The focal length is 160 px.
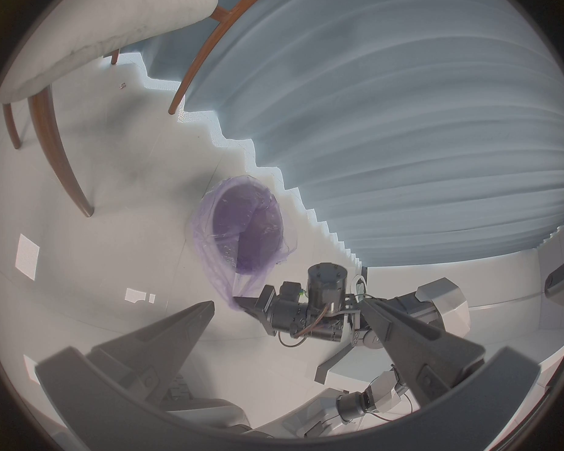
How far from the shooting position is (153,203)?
39.1cm

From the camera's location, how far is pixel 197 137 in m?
0.510

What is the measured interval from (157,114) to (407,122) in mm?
852

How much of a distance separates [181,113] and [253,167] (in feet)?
1.300

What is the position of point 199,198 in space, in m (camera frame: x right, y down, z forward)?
(-0.289, -0.094, 0.515)

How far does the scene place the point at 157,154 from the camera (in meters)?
0.399

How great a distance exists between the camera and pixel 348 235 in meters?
1.240

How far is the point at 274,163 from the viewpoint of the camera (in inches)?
27.24

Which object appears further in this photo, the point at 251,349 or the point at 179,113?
the point at 251,349

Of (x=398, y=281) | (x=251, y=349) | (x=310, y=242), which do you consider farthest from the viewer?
(x=398, y=281)

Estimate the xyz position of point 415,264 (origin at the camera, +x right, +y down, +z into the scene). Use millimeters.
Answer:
(1664, 493, 1580)

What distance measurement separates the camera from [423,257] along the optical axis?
1.324 metres

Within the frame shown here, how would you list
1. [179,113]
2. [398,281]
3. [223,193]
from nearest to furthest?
[223,193] < [179,113] < [398,281]

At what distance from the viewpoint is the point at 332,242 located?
1.318m

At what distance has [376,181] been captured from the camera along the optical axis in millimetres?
654

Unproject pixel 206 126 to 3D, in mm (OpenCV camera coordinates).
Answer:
(-307, -400, 537)

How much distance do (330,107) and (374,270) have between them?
2.133 m

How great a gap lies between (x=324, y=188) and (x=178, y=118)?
741 mm

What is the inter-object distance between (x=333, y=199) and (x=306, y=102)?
1.818ft

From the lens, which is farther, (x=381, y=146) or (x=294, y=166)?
(x=294, y=166)

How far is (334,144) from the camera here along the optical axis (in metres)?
0.566

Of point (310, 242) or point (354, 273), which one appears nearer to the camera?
point (310, 242)

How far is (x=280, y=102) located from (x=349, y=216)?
0.789 meters
